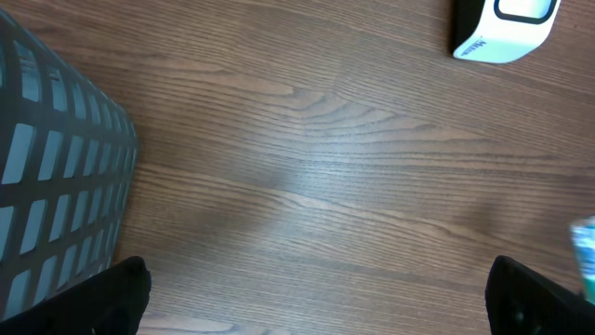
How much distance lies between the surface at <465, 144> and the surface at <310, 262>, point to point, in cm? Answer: 25.0 centimetres
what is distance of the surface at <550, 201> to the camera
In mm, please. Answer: 409 millimetres
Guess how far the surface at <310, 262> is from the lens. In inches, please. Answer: 14.2 inches
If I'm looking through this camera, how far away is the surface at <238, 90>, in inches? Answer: 13.7 inches
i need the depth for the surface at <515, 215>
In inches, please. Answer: 15.8 inches
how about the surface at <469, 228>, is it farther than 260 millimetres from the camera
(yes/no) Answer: yes
